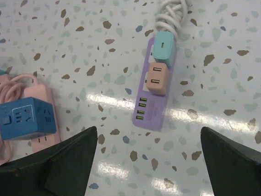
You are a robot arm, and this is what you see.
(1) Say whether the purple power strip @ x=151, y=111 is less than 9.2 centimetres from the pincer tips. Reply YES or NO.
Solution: NO
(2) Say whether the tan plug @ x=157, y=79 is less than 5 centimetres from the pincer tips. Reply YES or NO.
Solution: NO
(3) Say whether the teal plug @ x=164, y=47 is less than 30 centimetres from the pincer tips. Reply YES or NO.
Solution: YES
